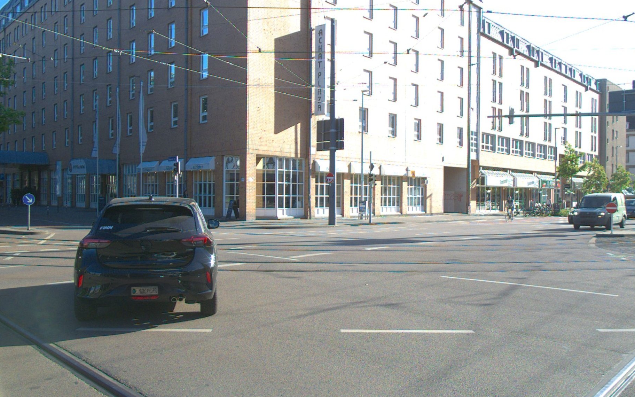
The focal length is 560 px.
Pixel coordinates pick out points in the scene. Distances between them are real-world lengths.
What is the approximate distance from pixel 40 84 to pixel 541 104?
197ft

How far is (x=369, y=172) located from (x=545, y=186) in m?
40.9

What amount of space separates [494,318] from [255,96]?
2877cm

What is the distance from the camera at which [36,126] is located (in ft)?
217

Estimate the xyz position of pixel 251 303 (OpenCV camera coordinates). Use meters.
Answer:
(-0.94, 1.43, 8.04)

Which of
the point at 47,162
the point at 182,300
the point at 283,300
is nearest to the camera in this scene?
the point at 182,300

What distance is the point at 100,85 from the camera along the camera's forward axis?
50998mm

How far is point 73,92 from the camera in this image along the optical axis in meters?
56.2

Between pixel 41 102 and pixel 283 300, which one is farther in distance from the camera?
pixel 41 102

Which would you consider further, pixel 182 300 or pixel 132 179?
pixel 132 179

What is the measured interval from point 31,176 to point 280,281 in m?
67.1

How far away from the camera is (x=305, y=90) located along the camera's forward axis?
123ft

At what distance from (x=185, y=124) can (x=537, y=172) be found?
47814 mm

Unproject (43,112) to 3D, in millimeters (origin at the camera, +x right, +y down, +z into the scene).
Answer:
(-31227, -9375, 64597)

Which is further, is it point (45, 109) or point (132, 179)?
point (45, 109)

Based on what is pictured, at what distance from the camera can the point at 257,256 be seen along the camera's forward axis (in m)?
14.0

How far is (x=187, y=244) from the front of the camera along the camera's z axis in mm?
6504

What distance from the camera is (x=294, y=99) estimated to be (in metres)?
36.7

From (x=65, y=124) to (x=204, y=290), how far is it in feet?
191

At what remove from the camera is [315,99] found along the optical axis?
3773cm

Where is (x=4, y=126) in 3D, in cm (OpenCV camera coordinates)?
(-1702, -375, 3085)

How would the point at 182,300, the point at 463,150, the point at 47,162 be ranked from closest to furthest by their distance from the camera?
the point at 182,300 → the point at 463,150 → the point at 47,162

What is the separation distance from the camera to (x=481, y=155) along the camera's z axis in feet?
188
